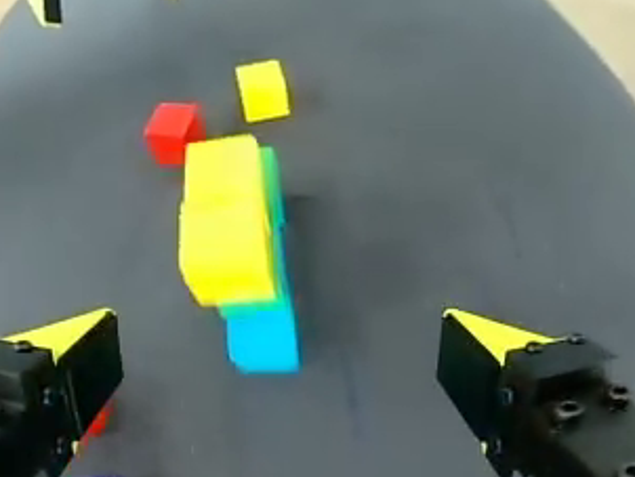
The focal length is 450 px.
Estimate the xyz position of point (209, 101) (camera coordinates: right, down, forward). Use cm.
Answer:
(-8.3, -10.3, 32.1)

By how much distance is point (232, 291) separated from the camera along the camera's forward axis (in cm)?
16.4

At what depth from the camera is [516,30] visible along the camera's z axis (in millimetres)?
358

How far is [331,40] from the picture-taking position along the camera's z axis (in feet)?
1.166

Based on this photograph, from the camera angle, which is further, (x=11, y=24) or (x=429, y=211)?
(x=11, y=24)

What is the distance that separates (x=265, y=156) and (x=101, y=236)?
0.128 m

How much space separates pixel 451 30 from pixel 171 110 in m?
0.257

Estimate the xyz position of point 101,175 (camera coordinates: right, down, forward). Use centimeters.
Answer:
(-15.2, -4.1, 28.7)

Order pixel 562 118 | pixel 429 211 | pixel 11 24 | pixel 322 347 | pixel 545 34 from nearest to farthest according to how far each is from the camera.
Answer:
pixel 322 347, pixel 429 211, pixel 562 118, pixel 545 34, pixel 11 24

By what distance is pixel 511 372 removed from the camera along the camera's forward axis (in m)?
0.075

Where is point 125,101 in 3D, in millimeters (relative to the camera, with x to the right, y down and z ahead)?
(-158, -108, 328)

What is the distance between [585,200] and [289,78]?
238 millimetres

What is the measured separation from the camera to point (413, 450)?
7.57 inches

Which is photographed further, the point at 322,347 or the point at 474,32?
the point at 474,32

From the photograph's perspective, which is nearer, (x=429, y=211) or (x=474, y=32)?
(x=429, y=211)

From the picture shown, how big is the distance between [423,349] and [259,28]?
1.021 ft

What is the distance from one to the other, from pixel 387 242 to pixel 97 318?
0.183 metres

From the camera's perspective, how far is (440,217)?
259 mm

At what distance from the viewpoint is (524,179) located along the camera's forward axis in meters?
0.270

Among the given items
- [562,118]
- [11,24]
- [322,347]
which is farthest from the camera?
[11,24]

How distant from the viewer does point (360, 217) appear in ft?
0.859

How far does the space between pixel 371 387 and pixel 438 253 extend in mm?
85

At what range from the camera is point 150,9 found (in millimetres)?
406
